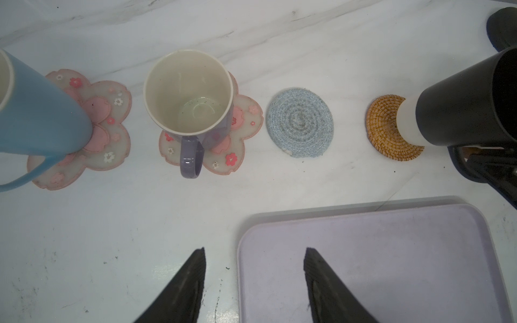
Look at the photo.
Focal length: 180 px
the bare grey ringed coaster at pixel (299, 122) depth (from camera) ... 28.0 centimeters.
grip width for the bare grey ringed coaster at pixel (299, 122) ... 11.0 centimeters.
viewer distance to the purple-grey cup at pixel (190, 95) ... 25.2 centimeters.
farther from viewpoint the pink flower coaster at pixel (111, 111) vs the light blue cup at pixel (42, 111) ... The pink flower coaster.
